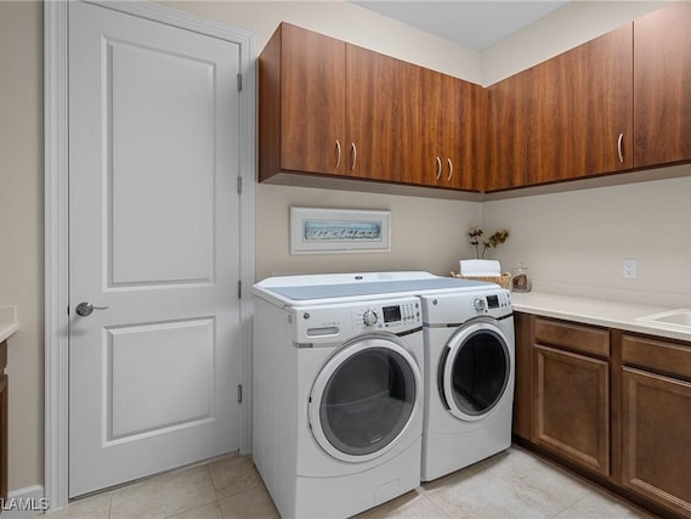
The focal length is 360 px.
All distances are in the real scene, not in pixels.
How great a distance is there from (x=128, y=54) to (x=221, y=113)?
0.48 m

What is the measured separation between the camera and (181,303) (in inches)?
76.3

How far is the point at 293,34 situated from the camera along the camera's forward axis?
5.98ft

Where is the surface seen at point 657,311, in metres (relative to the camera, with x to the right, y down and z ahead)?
(1.65, 0.28, 1.88)

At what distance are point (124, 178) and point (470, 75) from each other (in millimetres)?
2677

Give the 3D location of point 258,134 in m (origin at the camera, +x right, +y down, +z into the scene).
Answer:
(-0.50, -0.72, 2.10)

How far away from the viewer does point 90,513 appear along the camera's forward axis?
165 centimetres

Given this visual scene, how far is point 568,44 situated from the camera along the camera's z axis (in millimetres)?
2387

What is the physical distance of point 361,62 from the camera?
201 cm

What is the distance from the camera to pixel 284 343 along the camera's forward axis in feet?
5.04

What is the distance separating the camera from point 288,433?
4.98 ft

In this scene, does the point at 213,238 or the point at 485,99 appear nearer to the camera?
the point at 213,238

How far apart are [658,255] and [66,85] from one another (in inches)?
123

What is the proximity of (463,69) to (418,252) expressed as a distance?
1562mm

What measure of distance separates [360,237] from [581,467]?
176 cm

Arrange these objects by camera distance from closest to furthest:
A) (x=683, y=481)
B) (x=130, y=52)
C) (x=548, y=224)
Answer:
(x=683, y=481) < (x=130, y=52) < (x=548, y=224)

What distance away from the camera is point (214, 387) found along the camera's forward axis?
6.67 ft

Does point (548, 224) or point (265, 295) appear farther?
point (548, 224)

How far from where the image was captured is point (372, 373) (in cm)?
161

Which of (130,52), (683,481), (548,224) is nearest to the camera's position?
(683,481)

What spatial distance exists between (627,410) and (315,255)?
1775mm

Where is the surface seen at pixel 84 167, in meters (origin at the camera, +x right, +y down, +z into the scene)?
(-1.21, -0.43, 1.71)

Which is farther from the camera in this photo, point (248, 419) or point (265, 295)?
point (248, 419)
